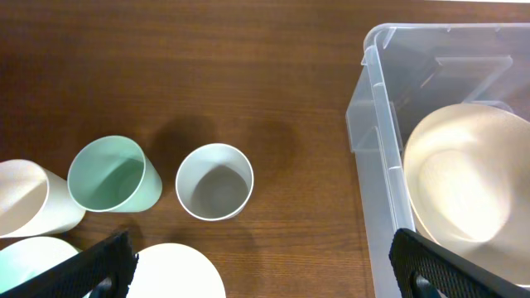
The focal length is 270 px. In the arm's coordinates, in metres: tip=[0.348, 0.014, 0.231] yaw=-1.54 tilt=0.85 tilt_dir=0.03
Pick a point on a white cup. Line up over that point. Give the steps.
White cup: pixel (214, 180)
Where the gripper would land: (263, 255)
Offset right in the image: about -0.065 m
Offset up in the image: about 0.091 m
Image right, in the arm's axes = (cos(yaw), sin(yaw)) = (cos(-1.54), sin(-1.54)) = (0.031, -1.000)
Image up, in the arm's axes = (-sin(yaw), cos(yaw)) = (1.000, 0.031)
Move = offset right * image right + offset up * image up = -0.065 * (0.031, -1.000) + 0.091 * (1.000, 0.031) = (0.089, 0.068) m
Goal = tip + move = (0.348, 0.014) + (0.089, 0.068) = (0.437, 0.082) m
Length of the move = sqrt(0.089^2 + 0.068^2) = 0.112 m
Lined up to begin with (within 0.02 m)? 0.112 >= 0.02, so no
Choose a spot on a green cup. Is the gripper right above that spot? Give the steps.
Green cup: pixel (112, 173)
Where the gripper would land: (263, 255)
Offset right in the image: about -0.183 m
Offset up in the image: about 0.089 m
Image right, in the arm's axes = (cos(yaw), sin(yaw)) = (cos(-1.54), sin(-1.54)) = (0.031, -1.000)
Image up, in the arm's axes = (-sin(yaw), cos(yaw)) = (1.000, 0.031)
Move = offset right * image right + offset up * image up = -0.183 * (0.031, -1.000) + 0.089 * (1.000, 0.031) = (0.083, 0.186) m
Goal = tip + move = (0.348, 0.014) + (0.083, 0.186) = (0.431, 0.200) m
Length of the move = sqrt(0.083^2 + 0.186^2) = 0.204 m
Lined up (within 0.02 m)? 0.204 >= 0.02, so no
